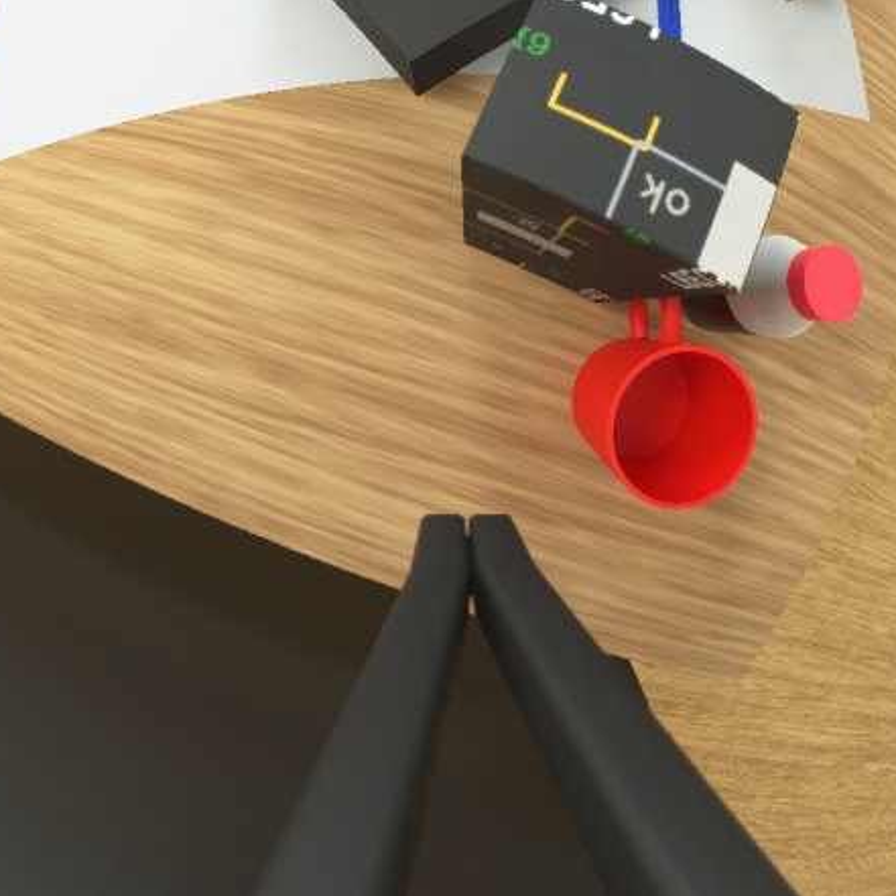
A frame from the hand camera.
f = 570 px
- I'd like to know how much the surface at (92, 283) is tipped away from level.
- 0°
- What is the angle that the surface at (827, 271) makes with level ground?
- 0°
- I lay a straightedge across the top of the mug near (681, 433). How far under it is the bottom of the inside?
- 8.2 centimeters
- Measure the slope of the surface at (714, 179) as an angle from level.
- 0°
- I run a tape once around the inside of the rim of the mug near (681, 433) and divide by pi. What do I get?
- 6.9 centimeters
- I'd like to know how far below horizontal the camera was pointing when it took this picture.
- 77°
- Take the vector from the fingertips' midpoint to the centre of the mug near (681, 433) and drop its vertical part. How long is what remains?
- 9.8 centimeters
